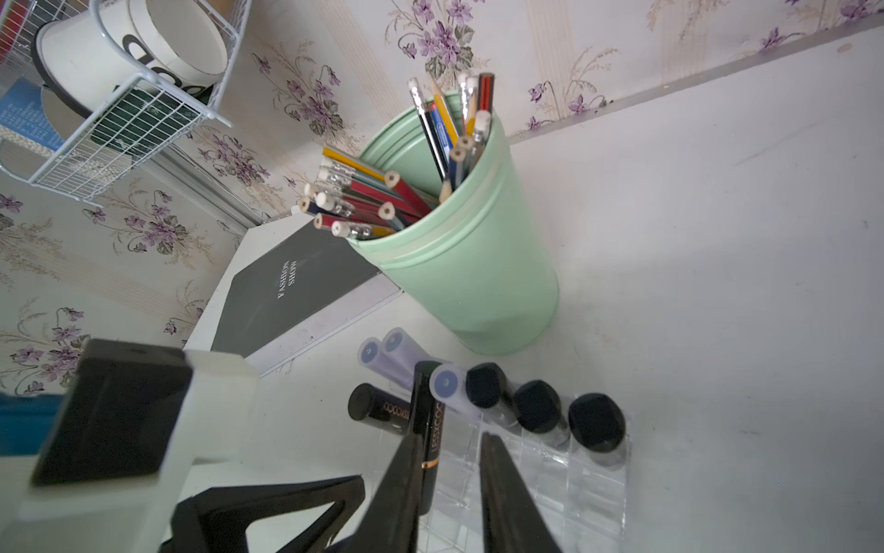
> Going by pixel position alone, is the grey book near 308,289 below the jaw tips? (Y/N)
N
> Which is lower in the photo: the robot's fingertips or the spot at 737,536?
the spot at 737,536
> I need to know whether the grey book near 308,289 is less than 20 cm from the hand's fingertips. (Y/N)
N
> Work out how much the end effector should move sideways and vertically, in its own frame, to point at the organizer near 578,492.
right by 8.0 cm / down by 10.6 cm
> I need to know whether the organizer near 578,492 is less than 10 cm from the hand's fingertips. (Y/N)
N
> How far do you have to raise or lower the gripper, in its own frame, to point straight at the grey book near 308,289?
down by 8.6 cm
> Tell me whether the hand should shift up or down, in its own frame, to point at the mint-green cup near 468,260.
up
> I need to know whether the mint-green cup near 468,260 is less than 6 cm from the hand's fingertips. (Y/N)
N
